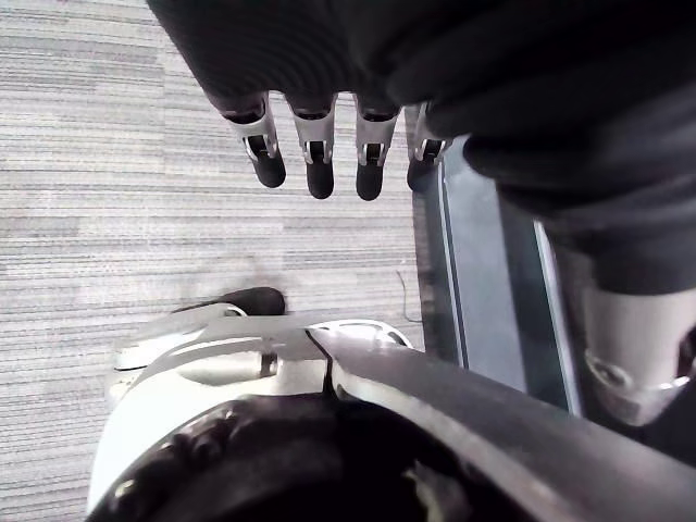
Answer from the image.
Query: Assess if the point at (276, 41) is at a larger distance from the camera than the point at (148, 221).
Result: no
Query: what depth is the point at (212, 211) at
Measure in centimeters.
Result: 56.7
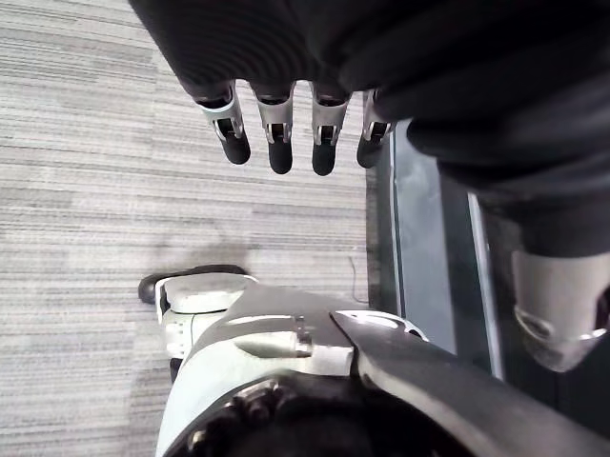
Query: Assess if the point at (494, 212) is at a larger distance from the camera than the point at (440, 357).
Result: no
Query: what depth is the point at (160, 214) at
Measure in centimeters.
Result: 54.9
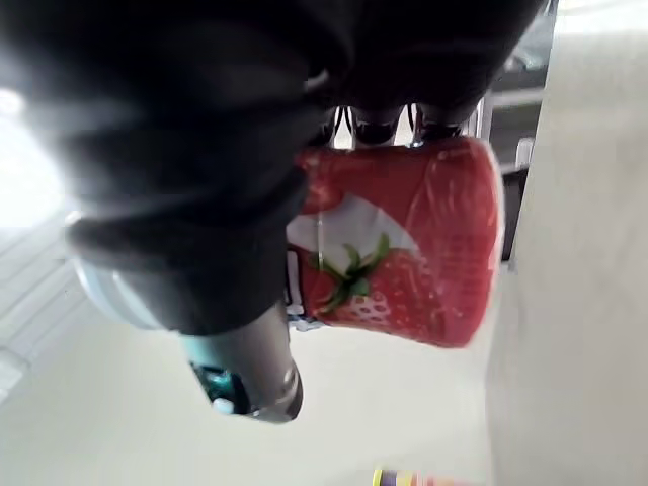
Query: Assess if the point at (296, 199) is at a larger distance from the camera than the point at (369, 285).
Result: no
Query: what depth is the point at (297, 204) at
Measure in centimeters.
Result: 6.8
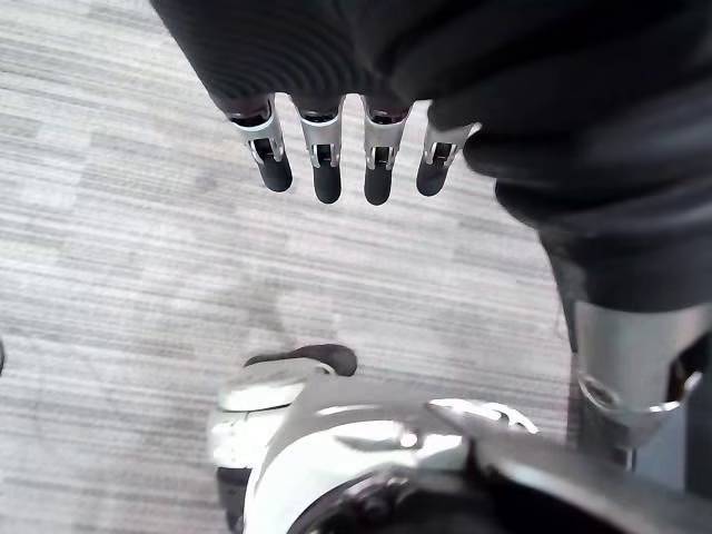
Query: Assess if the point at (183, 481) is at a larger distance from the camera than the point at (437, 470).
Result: yes
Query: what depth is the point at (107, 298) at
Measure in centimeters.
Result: 52.1
